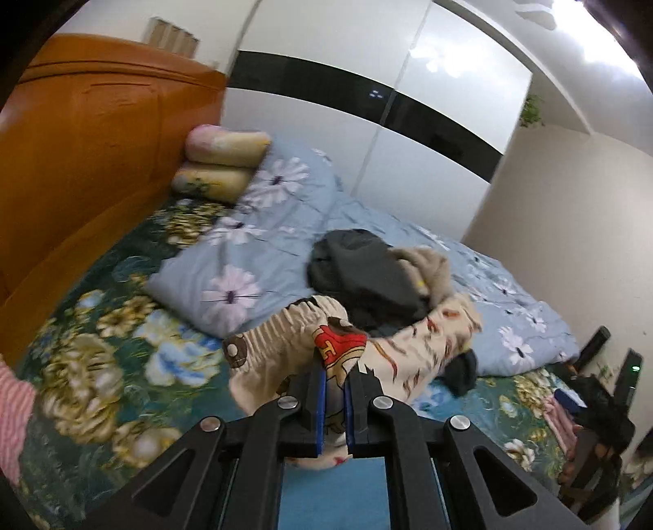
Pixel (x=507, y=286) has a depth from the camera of 112.9 centimeters.
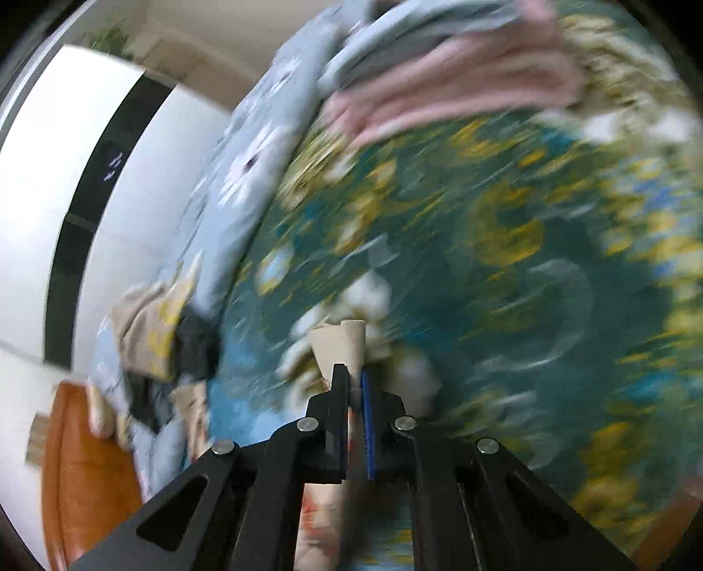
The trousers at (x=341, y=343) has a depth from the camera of 13.1 centimeters.
